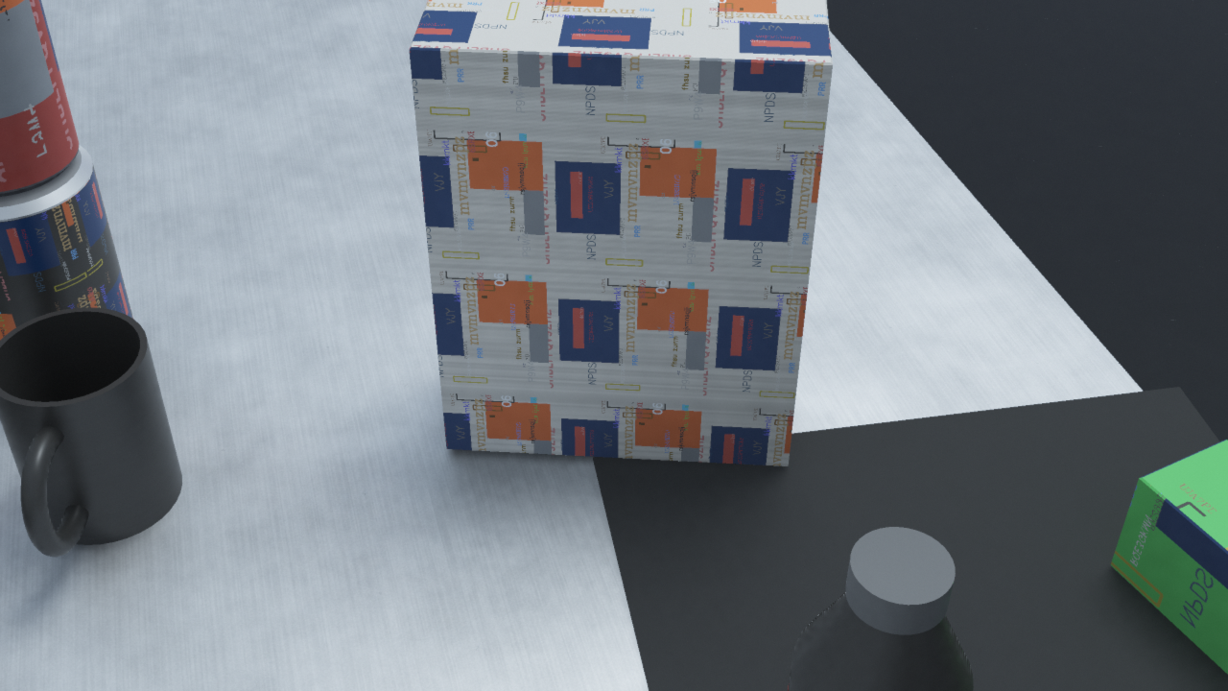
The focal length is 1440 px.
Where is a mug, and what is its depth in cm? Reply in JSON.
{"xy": [90, 435], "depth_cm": 59.9}
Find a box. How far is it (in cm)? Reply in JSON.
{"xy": [621, 221], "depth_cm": 59.3}
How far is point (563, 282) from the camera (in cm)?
61.5
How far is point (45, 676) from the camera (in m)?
0.581
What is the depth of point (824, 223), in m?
0.833
